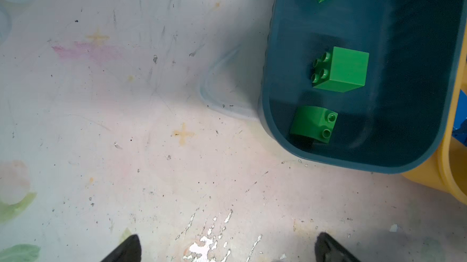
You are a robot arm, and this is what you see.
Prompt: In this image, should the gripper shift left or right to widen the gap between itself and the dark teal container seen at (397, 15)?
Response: left

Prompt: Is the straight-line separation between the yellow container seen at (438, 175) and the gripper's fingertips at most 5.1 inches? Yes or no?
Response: no

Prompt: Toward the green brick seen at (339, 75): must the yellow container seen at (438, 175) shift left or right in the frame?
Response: left

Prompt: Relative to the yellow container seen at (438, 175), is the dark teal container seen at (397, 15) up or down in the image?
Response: up

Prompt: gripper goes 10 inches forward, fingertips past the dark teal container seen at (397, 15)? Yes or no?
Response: yes

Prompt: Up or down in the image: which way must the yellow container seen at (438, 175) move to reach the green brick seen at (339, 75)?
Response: up

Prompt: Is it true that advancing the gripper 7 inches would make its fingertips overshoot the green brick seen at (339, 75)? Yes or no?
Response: yes

